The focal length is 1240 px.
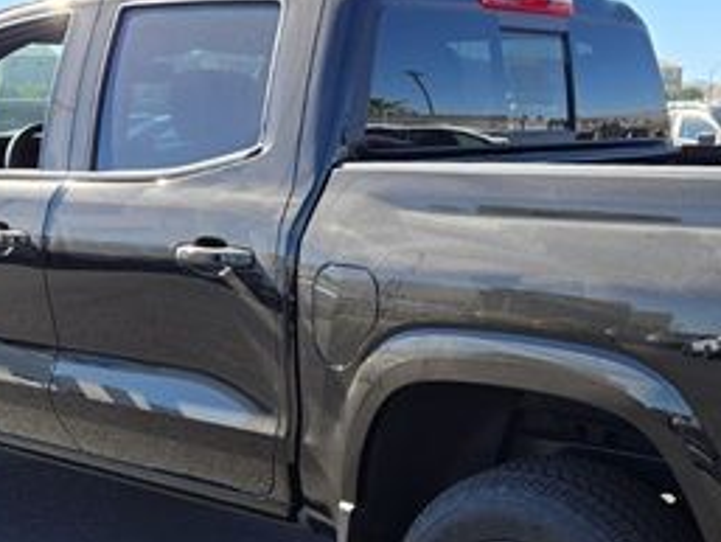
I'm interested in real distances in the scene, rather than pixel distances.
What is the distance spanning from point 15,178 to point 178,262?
862 mm

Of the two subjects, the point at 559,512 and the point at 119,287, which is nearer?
the point at 559,512

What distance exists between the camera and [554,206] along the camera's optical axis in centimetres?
261

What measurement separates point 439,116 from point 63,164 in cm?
116

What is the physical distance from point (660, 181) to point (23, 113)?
8.70 feet

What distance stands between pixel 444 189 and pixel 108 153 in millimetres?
1332

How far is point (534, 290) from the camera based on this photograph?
8.52 feet

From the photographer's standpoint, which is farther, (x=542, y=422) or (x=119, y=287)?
(x=119, y=287)

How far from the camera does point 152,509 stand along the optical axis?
16.7 ft

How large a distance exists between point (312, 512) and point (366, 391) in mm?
533

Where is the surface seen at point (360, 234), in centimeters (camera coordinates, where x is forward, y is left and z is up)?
(297, 0, 8)

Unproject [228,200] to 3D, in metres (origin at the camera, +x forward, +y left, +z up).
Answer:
(3.30, 0.33, 0.18)

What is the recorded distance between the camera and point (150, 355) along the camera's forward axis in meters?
3.55

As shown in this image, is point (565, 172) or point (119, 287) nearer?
point (565, 172)

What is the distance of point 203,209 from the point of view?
11.0ft

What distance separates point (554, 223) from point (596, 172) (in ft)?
0.45

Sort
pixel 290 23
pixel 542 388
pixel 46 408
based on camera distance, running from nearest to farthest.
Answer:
1. pixel 542 388
2. pixel 290 23
3. pixel 46 408

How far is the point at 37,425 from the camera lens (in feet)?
13.2

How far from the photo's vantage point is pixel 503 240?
268 centimetres

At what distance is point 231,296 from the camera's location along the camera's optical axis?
10.7 feet

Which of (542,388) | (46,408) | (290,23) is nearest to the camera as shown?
(542,388)

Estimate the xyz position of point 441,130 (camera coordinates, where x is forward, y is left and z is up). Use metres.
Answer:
(3.49, -0.23, 0.39)

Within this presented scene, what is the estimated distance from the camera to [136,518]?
5013mm
